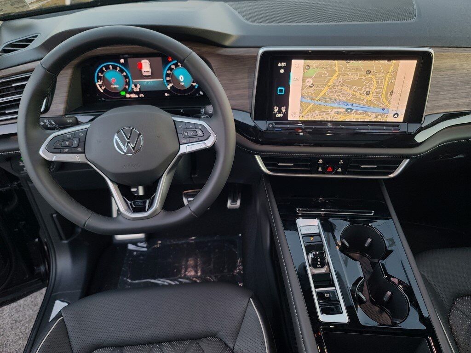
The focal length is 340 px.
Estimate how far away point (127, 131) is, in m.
0.57
